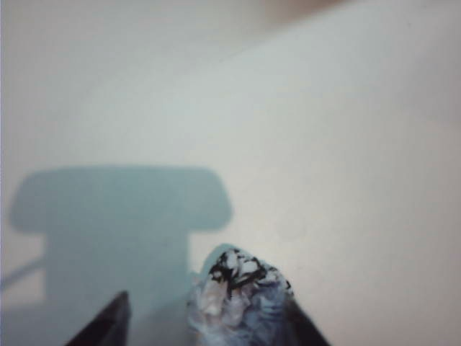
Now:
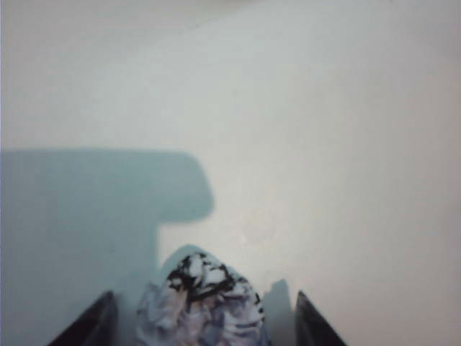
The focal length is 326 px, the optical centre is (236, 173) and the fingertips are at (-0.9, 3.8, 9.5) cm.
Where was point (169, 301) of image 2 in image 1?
[213, 291]
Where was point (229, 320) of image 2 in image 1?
[265, 303]
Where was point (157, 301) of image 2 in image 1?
[203, 292]
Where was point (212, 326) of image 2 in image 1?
[252, 311]
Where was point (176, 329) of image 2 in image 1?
[221, 315]
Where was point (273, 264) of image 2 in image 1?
[305, 259]
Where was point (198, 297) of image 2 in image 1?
[236, 285]
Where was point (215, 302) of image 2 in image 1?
[252, 290]
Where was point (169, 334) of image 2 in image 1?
[215, 320]
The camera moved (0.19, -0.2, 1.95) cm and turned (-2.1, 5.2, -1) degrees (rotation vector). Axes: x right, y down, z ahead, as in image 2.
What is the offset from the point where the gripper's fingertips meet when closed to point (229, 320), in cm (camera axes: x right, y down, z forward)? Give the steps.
In image 1: (265, 303)
Lens distortion: small
With the camera's turn undone = (265, 303) rotated by (2.1, -5.2, 1) degrees = (233, 289)
Shift in y = 289 - 320 = -31 px
Pixels from centre = 289 - 173 = 116 px
Depth = (focal length × move down - pixels from centre × move ahead) / shift = (326 × (-0.2) - 116 × 1.95) / (-31) = (-65.2 - 226.2) / (-31) = -291.4 / (-31) = 9.4 cm
Right of the camera = (x - centre x) × depth / focal length = (229 - 236) × 9.4 / 326 = -0.2 cm
Down from the camera = (y - centre y) × depth / focal length = (320 - 173) × 9.4 / 326 = 4.2 cm
Offset = (right, down, depth) - fingertips = (-0.2, 4.2, 9.4) - (-0.9, 3.8, 9.5) = (0.7, 0.4, -0.1) cm
Between the fingers? yes
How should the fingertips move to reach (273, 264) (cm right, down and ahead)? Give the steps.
In image 1: (305, 259)
Lens distortion: small
With the camera's turn undone = (305, 259) rotated by (2.1, -5.2, 1) degrees = (273, 246)
Shift in y = 246 - 264 = -18 px
Pixels from centre = 246 - 173 = 73 px
Depth = (focal length × move down - pixels from centre × move ahead) / shift = (326 × (-0.2) - 73 × 1.95) / (-18) = (-65.2 - 142.35) / (-18) = -207.55 / (-18) = 11.5 cm
Right of the camera = (x - centre x) × depth / focal length = (273 - 236) × 11.5 / 326 = 1.3 cm
Down from the camera = (y - centre y) × depth / focal length = (264 - 173) × 11.5 / 326 = 3.2 cm
Offset = (right, down, depth) - fingertips = (1.3, 3.2, 11.5) - (-0.9, 3.8, 9.5) = (2.2, -0.6, 2.0) cm
Between the fingers? no
